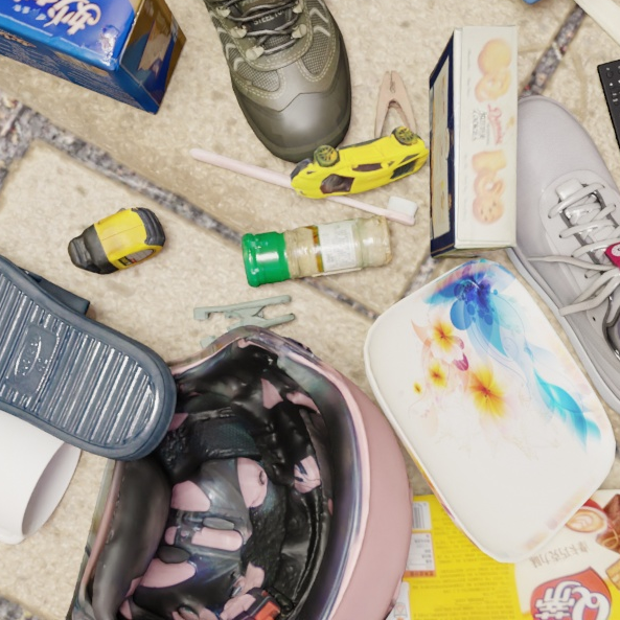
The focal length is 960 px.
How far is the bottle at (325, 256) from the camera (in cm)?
72.1
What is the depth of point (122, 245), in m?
0.693
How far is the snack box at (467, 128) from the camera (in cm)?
67.3
